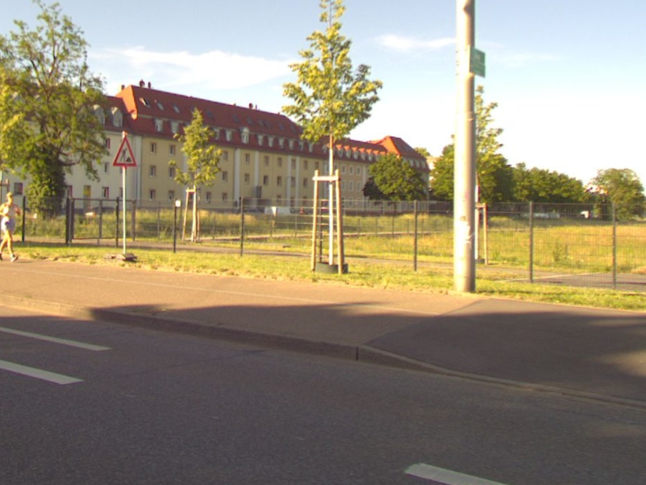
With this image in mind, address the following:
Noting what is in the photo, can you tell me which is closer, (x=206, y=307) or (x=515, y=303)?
(x=206, y=307)

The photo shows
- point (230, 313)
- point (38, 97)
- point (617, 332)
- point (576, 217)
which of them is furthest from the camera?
point (38, 97)

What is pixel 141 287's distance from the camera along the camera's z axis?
13.9 metres

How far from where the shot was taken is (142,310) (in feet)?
36.6

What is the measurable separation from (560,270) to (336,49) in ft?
52.0

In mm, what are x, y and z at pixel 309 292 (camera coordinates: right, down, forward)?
(-274, 874, 13486)

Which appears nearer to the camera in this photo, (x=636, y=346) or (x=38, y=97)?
(x=636, y=346)

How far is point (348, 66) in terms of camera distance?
15.1 m

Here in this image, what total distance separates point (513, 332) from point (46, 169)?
149ft

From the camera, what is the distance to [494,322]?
1053 cm

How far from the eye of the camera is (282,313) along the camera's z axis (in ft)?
35.9

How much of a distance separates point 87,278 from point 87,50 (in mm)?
40937

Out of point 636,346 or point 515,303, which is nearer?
point 636,346

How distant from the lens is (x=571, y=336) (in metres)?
9.72

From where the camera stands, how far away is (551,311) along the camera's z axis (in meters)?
11.9

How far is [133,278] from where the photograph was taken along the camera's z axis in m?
15.5

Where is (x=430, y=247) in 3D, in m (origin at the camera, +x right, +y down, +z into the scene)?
(6.34, 0.22, 47.35)

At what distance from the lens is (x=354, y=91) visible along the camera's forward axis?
1545cm

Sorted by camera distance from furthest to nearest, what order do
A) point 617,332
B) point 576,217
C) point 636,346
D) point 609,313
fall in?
point 576,217 → point 609,313 → point 617,332 → point 636,346

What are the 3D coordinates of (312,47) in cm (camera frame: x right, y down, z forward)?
(-21, -400, 1539)

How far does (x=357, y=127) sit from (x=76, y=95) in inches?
1510

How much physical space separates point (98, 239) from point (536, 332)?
26.8 metres

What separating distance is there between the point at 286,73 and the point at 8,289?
23.8ft
